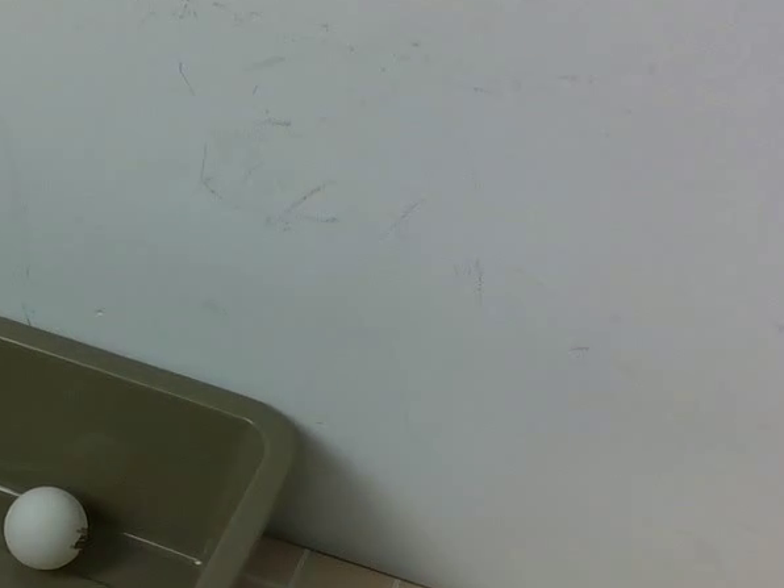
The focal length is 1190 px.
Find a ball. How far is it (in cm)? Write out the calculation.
Position in the image: (46, 526)
Endpoints: (16, 558), (74, 499)
Span in the image = √((74 - 16)² + (558 - 499)²) = 83 px
Actual span ≈ 3.9 cm
Depth = focal length · actual span / span in the image = 1190 · 3.9 / 83 = 55.9 cm
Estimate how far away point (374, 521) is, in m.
0.584
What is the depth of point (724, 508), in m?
0.502
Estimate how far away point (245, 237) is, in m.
0.502
